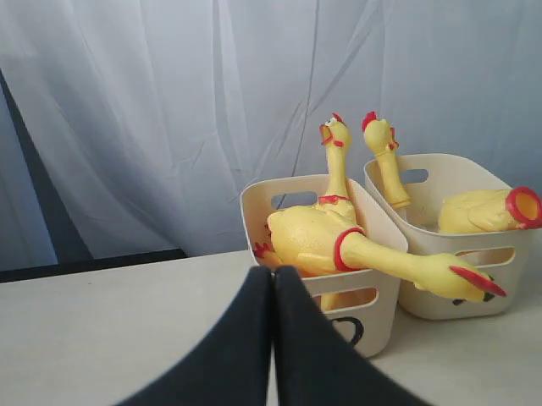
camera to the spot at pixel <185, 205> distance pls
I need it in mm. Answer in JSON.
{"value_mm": 871}
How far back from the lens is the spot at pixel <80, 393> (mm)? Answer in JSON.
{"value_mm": 486}
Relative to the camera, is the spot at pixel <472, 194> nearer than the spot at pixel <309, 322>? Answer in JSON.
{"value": false}
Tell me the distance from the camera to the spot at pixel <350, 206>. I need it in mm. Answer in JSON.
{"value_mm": 583}
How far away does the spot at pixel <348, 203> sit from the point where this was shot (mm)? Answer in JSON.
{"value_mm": 587}
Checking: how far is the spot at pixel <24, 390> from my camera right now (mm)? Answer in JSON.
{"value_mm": 492}
